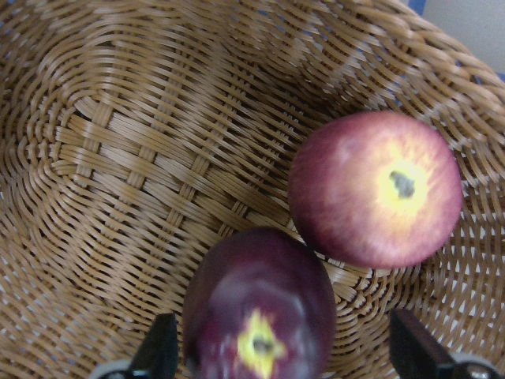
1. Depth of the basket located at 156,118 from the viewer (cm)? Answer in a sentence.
The basket located at 156,118 has a depth from the camera of 21.0 centimeters.
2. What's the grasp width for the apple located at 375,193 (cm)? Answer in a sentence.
The true width of the apple located at 375,193 is 7.5 centimeters.
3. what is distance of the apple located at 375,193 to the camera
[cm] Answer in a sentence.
The apple located at 375,193 sits 14.9 centimeters from the camera.
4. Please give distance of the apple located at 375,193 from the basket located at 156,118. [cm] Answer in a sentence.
The straight-line distance between the apple located at 375,193 and the basket located at 156,118 is 13.0 centimeters.
